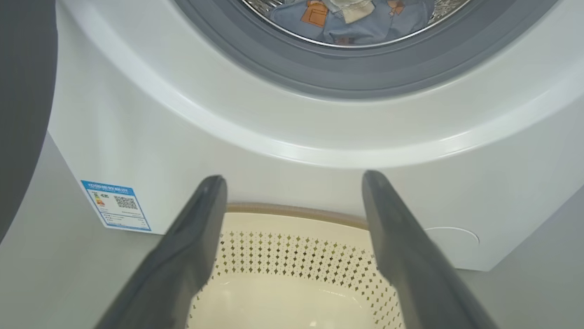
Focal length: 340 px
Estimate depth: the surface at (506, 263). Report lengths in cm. approximately 52.5 centimetres
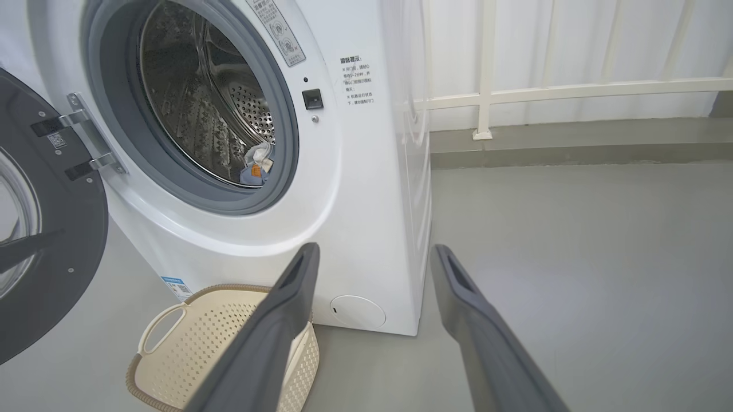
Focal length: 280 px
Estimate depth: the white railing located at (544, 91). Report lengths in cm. approximately 92.8 centimetres
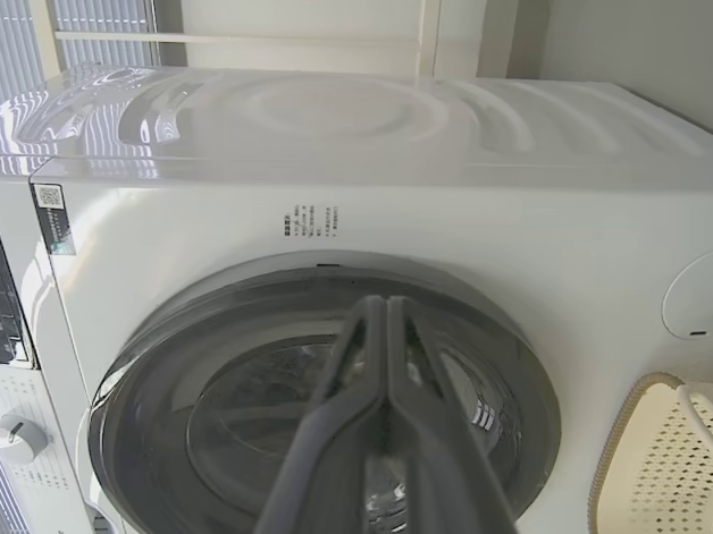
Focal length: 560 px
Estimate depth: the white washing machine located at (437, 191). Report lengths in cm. approximately 45.0 centimetres
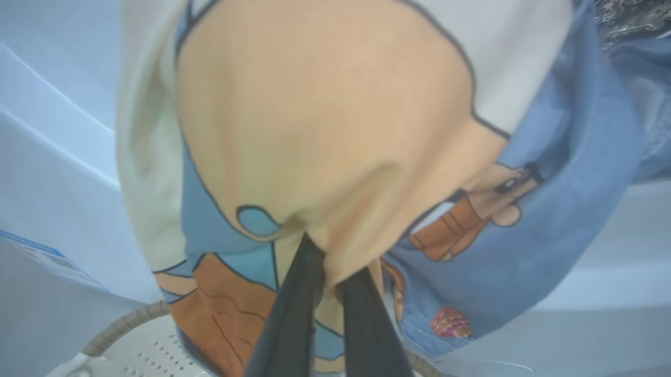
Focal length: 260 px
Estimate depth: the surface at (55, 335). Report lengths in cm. approximately 24.7 centimetres
